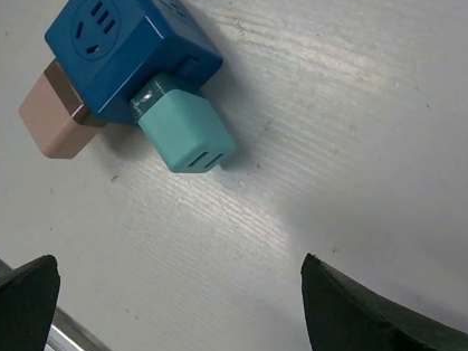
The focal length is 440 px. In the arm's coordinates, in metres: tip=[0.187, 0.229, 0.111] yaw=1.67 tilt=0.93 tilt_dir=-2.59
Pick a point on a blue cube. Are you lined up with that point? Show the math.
Blue cube: pixel (123, 30)
Spot straight below the gripper: (282, 234)
Offset right in the picture ~ -0.057 m
Offset up in the picture ~ 0.100 m
Picture right, in the arm's axes = (cos(yaw), sin(yaw)) = (cos(1.67), sin(1.67)) = (-0.099, 0.995)
Picture up, in the arm's axes = (-sin(yaw), cos(yaw)) = (-0.995, -0.099)
Move = offset right * picture right + offset up * picture up = -0.057 * (-0.099, 0.995) + 0.100 * (-0.995, -0.099) = (-0.094, -0.067) m
New position = tip + move = (0.187, 0.229) + (-0.094, -0.067) = (0.093, 0.162) m
Distance to move = sqrt((-0.094)**2 + (-0.067)**2) = 0.115 m
Lined up (within 0.02 m)? 0.115 >= 0.02, so no
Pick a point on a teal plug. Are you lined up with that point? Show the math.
Teal plug: pixel (180, 122)
Spot straight below the gripper: (282, 234)
Offset right in the picture ~ -0.033 m
Offset up in the picture ~ 0.057 m
Picture right, in the arm's axes = (cos(yaw), sin(yaw)) = (cos(1.67), sin(1.67)) = (-0.099, 0.995)
Picture up, in the arm's axes = (-sin(yaw), cos(yaw)) = (-0.995, -0.099)
Move = offset right * picture right + offset up * picture up = -0.033 * (-0.099, 0.995) + 0.057 * (-0.995, -0.099) = (-0.053, -0.038) m
New position = tip + move = (0.187, 0.229) + (-0.053, -0.038) = (0.134, 0.191) m
Distance to move = sqrt((-0.053)**2 + (-0.038)**2) = 0.065 m
Lined up (within 0.02 m)? 0.065 >= 0.02, so no
